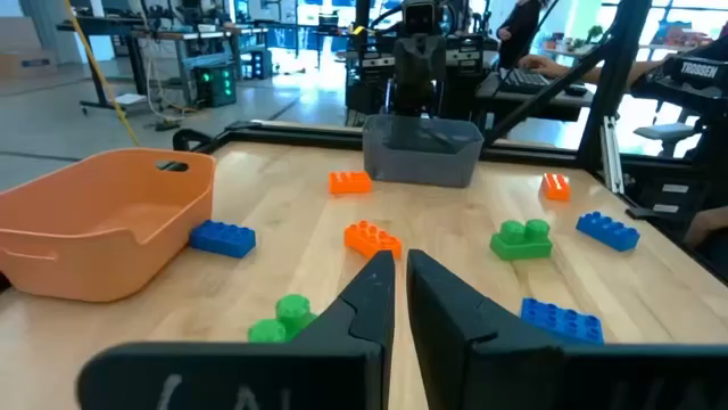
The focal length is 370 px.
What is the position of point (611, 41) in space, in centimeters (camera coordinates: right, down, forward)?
(41.8, -28.6, 62.3)

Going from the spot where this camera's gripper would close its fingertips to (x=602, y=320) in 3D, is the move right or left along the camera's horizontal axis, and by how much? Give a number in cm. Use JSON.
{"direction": "right", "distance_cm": 20.9}

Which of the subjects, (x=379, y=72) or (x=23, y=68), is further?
(x=23, y=68)

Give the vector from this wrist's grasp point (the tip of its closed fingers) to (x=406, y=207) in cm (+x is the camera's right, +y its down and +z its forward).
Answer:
(4.6, -2.1, 42.0)

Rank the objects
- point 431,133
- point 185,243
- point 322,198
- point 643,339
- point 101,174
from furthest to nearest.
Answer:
point 431,133, point 322,198, point 101,174, point 185,243, point 643,339

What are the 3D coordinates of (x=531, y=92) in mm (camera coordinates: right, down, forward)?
(482, -340, 1074)

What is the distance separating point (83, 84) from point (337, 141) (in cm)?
587.2

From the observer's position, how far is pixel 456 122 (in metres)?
0.667

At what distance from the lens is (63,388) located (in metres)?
0.253

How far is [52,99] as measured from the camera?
429.1cm

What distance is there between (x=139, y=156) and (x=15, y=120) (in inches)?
176.59

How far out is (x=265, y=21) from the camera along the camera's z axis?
4530mm

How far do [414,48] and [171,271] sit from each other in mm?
413

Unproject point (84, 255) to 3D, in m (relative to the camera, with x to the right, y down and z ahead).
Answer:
(-0.225, 0.037, 0.291)

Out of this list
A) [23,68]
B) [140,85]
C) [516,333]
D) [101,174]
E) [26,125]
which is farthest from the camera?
[23,68]

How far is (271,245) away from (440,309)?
0.376 m

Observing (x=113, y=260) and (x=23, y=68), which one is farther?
(x=23, y=68)

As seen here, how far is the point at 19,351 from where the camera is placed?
0.279 metres

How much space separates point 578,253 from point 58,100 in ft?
18.331

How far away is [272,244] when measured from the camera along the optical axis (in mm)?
430

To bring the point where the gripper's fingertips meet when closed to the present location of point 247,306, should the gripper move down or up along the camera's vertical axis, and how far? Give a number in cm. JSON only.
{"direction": "down", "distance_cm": 7.0}

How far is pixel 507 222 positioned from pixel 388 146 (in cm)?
30.3

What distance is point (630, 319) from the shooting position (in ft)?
1.125

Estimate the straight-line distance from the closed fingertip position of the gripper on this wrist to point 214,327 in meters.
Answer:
0.259

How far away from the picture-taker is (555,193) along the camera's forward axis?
580 mm

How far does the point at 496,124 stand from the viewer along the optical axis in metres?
0.708

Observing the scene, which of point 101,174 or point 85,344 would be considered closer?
point 85,344
